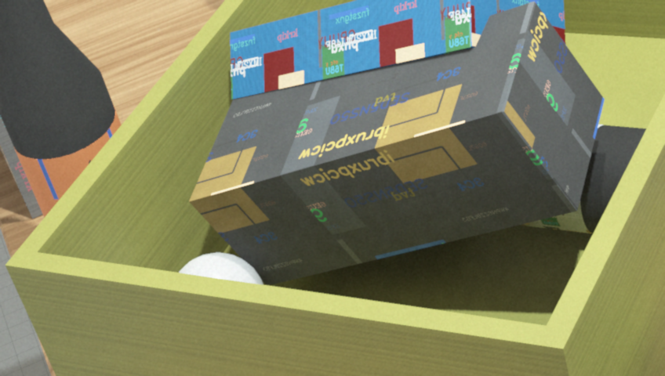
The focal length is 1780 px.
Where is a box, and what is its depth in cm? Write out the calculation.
Location: (404, 153)
Edge pixels: (206, 220), (598, 91)
Size in the image = √((598 − 206)² + (220 − 91)²) = 413 px
Real size ≈ 22.1 cm
Distance from the camera = focal length × real size / size in the image = 1780 × 22.1 / 413 = 95.2 cm
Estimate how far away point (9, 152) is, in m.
1.100
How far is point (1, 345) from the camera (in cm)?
221.3
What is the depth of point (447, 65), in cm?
89.6
